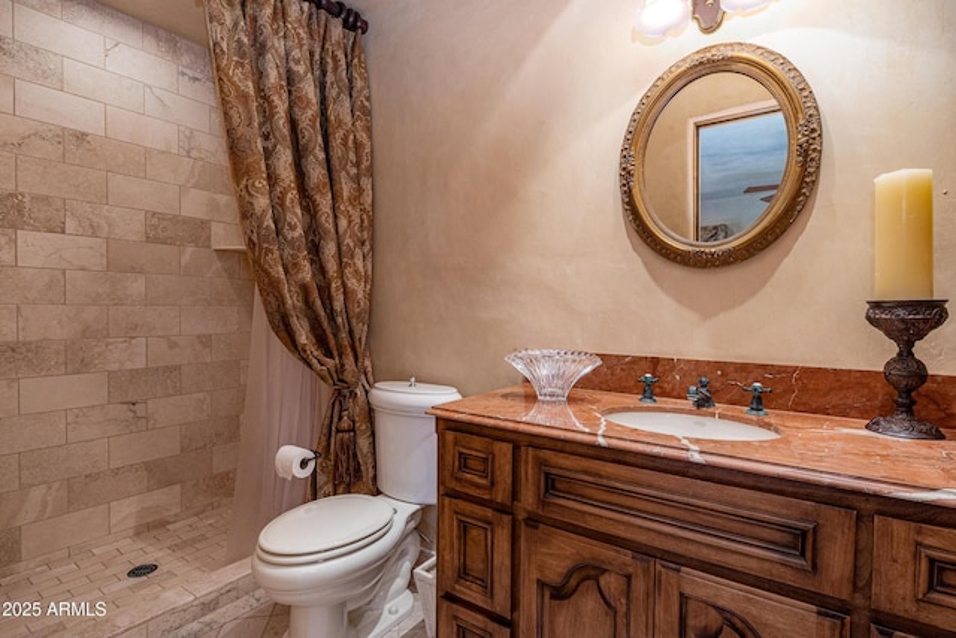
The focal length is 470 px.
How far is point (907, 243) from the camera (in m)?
1.009
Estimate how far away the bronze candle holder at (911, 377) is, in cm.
101.4
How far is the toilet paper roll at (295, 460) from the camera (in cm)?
175.6
